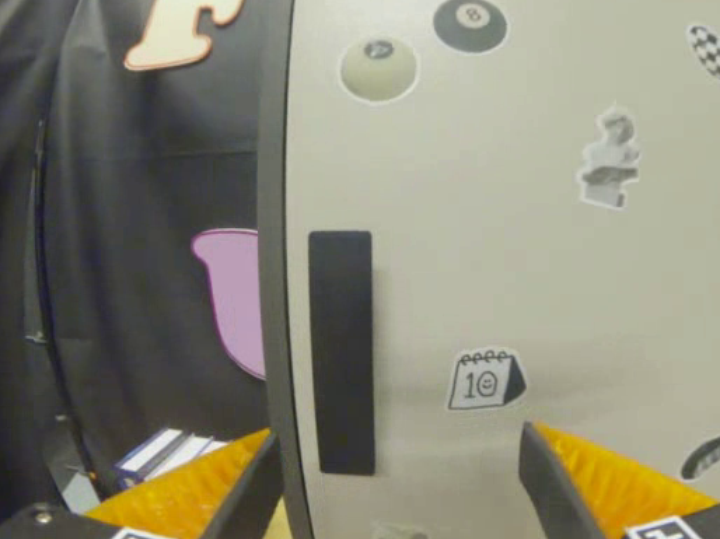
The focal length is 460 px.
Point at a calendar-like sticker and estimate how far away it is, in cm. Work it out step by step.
Pixel: (488, 382)
Opposite edges: (451, 381), (522, 373)
Size in the image = sqrt((522 - 451)^2 + (381 - 373)^2) = 71 px
Real size: about 4.0 cm
Depth = focal length * real size / size in the image = 460 * 4.0 / 71 = 25.9 cm
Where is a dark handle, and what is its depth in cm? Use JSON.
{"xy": [339, 254], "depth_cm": 22.8}
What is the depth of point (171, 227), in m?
0.689
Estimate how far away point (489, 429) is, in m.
0.243
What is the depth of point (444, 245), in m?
0.236
